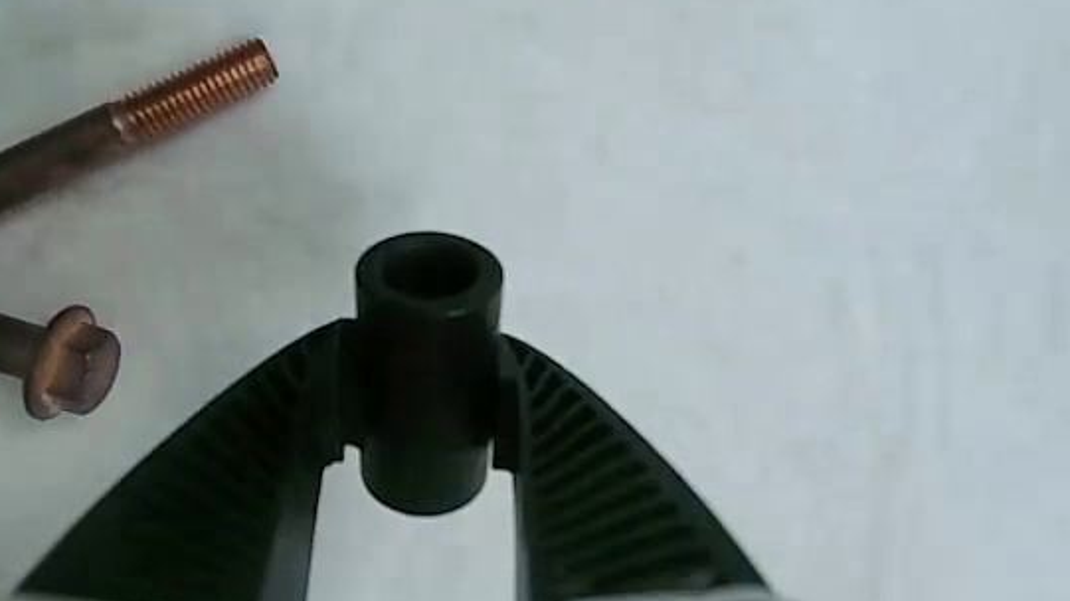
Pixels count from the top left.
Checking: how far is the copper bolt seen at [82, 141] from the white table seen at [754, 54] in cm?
About 12.6 centimetres.
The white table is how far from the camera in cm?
About 17.1 centimetres.
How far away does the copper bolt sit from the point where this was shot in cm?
About 15.9 centimetres.
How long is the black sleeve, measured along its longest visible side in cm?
About 4.2 centimetres.
